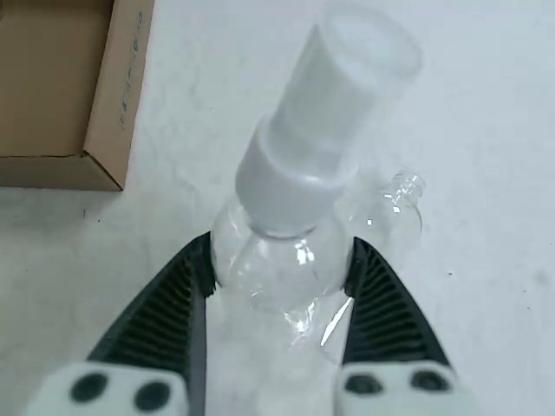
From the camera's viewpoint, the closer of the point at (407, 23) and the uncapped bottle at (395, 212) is the uncapped bottle at (395, 212).
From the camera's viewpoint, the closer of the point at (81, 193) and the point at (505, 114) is the point at (81, 193).
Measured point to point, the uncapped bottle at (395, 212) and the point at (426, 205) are 0.8 inches apart.
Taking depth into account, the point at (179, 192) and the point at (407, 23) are 7.7 inches apart.
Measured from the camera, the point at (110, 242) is 8.4 inches away.
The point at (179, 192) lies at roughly 8.9 inches from the camera.
